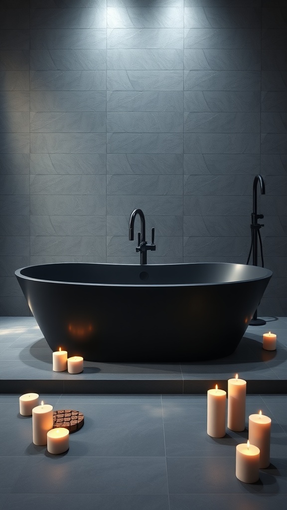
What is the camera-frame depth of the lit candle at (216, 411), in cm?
195.5
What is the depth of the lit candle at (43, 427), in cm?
188.3
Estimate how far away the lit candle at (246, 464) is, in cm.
160.4
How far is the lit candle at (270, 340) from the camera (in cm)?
299.0
